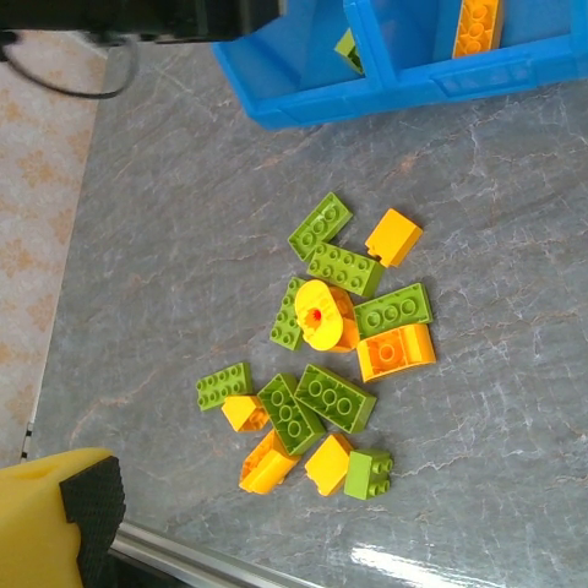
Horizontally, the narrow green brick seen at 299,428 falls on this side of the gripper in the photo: left
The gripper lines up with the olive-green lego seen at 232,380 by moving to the left.
